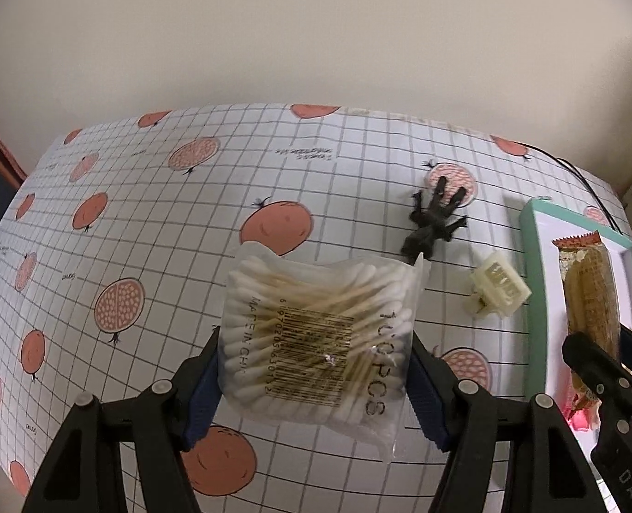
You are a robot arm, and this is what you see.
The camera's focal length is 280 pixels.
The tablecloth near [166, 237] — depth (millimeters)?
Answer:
271 mm.
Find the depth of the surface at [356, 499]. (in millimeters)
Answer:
151 mm.
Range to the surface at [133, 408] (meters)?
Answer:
0.060 m.
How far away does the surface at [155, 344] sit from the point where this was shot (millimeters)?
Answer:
217 mm.
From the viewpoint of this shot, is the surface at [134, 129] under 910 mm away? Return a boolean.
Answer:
True
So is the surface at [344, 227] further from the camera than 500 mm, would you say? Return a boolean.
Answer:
False
